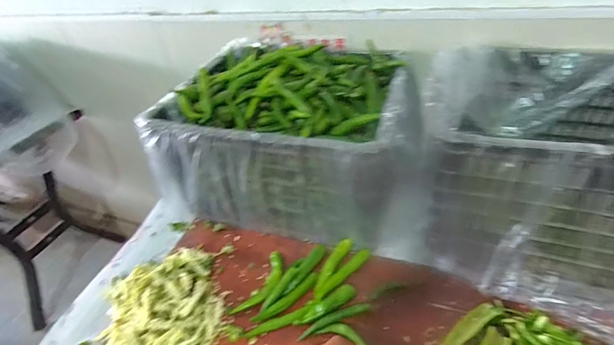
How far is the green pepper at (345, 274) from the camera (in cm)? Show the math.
Edges: (315, 297), (368, 250)
Physical size ≈ 12.9 cm
Apparent size = √((368 - 315)² + (297 - 250)²) = 71 px
Focal length ≈ 330 px
Distance = focal length × physical size / apparent size = 330 × 12.9 / 71 = 60.0 cm
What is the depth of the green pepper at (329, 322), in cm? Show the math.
Edges: (299, 339), (370, 305)
Physical size ≈ 12.9 cm
Apparent size = √((370 - 299)² + (339 - 305)²) = 79 px
Distance = focal length × physical size / apparent size = 330 × 12.9 / 79 = 53.9 cm
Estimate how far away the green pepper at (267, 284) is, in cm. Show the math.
Edges: (277, 251), (232, 314)
Physical size ≈ 13.9 cm
Apparent size = √((277 - 232)² + (314 - 251)²) = 77 px
Distance = focal length × physical size / apparent size = 330 × 13.9 / 77 = 59.6 cm
